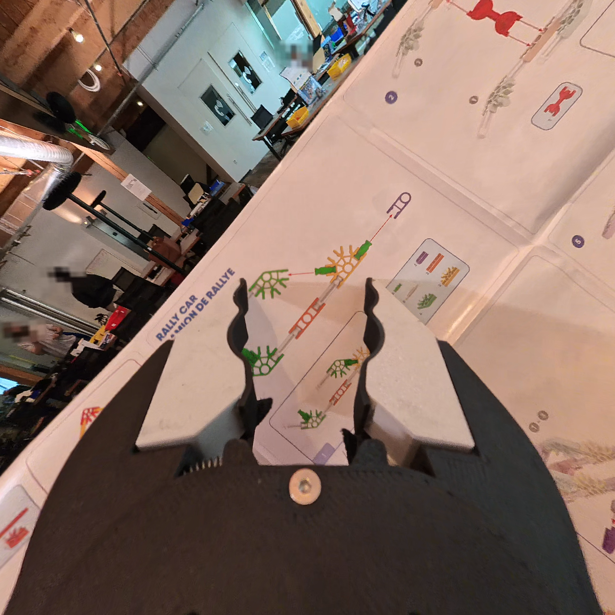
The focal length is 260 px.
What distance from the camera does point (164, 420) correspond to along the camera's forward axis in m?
0.065

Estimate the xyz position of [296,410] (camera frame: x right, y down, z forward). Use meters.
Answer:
(-0.006, 0.057, 0.143)

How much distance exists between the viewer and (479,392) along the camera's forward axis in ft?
0.236

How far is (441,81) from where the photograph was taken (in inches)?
5.89

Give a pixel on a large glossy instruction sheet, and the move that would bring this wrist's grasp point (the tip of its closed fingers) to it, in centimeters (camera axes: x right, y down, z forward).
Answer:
(432, 166), offset (7.2, -6.5, -0.4)

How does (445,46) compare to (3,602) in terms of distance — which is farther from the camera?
(445,46)

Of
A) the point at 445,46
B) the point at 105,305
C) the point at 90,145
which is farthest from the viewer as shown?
the point at 90,145

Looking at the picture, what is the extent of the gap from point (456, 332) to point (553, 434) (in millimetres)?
65

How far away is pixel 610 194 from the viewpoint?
0.137 metres

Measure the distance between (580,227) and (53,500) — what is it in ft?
0.751

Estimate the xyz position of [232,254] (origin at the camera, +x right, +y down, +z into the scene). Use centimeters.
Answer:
(-4.3, -3.1, 14.8)

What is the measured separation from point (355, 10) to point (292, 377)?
5151 mm

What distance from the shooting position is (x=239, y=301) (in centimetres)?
11.7

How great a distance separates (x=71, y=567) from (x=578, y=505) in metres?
0.192

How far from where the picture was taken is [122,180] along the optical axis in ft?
16.383

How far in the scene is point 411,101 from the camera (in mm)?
151

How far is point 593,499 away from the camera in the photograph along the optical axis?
121 mm

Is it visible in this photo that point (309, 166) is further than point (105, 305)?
No
